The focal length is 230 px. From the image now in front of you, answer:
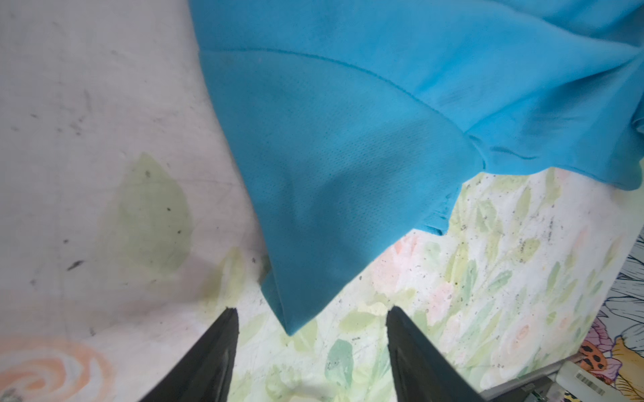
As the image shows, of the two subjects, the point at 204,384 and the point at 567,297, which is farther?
the point at 567,297

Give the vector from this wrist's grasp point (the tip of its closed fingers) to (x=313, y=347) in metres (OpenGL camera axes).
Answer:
(0.001, -0.039, -0.047)

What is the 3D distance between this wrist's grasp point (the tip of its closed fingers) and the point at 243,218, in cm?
5.1

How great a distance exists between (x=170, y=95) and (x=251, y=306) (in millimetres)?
95

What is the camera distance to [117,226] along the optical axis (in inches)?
3.27

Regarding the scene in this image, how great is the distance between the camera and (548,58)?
0.120 m

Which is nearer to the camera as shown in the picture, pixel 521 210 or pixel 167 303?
pixel 167 303

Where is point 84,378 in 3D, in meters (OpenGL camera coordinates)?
(-0.093, -0.070, -0.091)

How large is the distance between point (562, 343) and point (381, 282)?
510 millimetres

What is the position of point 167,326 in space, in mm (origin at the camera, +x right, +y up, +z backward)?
(-65, -55, -100)

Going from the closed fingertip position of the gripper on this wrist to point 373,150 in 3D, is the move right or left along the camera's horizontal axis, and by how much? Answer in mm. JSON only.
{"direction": "right", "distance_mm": 27}

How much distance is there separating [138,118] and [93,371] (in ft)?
0.321

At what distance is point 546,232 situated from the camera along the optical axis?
247 mm

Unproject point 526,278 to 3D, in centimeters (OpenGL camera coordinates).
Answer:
(24.2, -9.1, -25.6)

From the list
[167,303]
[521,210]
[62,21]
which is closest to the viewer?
[62,21]

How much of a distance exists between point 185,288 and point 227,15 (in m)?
0.102

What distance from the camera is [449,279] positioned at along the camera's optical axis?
7.39 inches

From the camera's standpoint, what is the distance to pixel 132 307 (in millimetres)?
92

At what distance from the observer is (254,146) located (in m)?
0.092

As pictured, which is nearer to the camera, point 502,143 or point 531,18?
point 531,18

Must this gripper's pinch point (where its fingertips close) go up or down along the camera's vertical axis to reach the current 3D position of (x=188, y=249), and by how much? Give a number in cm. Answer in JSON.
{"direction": "up", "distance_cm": 2.9}

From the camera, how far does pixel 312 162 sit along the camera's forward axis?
0.098 m

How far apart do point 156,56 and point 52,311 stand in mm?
93

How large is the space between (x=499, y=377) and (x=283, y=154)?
42.1 centimetres

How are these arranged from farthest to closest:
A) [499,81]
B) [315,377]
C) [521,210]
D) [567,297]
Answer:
1. [567,297]
2. [521,210]
3. [315,377]
4. [499,81]

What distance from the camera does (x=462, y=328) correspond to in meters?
0.221

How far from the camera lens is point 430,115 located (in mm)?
109
